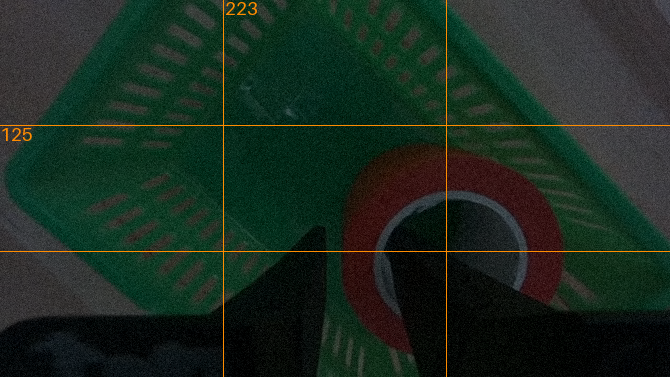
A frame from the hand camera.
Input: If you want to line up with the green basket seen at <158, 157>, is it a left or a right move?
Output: left
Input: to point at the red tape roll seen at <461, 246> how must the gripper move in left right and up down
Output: right by 3.9 cm, down by 1.3 cm
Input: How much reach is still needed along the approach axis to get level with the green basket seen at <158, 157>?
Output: about 3.5 cm
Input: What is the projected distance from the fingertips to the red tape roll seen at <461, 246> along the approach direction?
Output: about 2.0 cm
